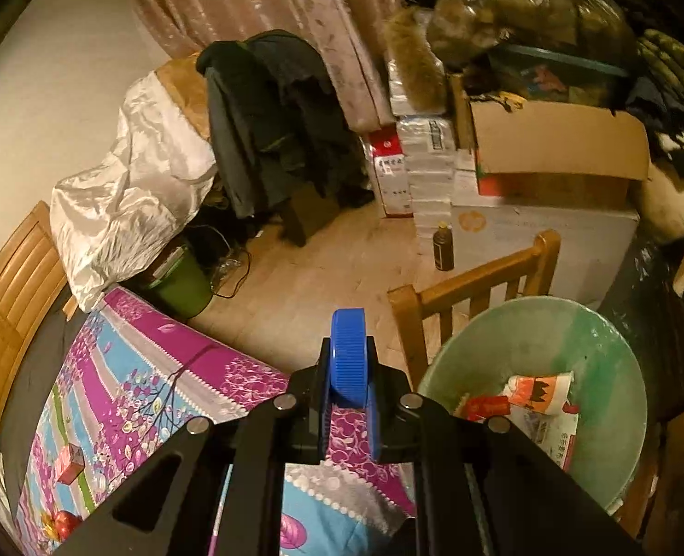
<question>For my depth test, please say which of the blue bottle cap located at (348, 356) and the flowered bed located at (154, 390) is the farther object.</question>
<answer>The flowered bed</answer>
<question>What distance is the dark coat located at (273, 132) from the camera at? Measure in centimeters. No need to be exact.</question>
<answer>Around 92 centimeters</answer>
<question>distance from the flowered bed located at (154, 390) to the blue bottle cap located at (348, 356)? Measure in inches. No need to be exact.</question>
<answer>Around 17 inches</answer>
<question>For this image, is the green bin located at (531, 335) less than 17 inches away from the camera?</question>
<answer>Yes</answer>
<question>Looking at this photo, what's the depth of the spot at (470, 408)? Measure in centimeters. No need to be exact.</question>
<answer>Around 28 centimeters</answer>
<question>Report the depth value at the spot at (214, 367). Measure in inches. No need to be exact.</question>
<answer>Around 14 inches</answer>
